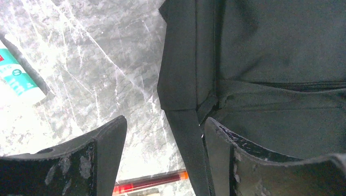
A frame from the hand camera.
| side offset from the gripper to the teal-labelled tube at (18, 79) | left 15.3 cm |
| remaining TCP advance to the teal-labelled tube at (18, 79) | 4.6 cm |
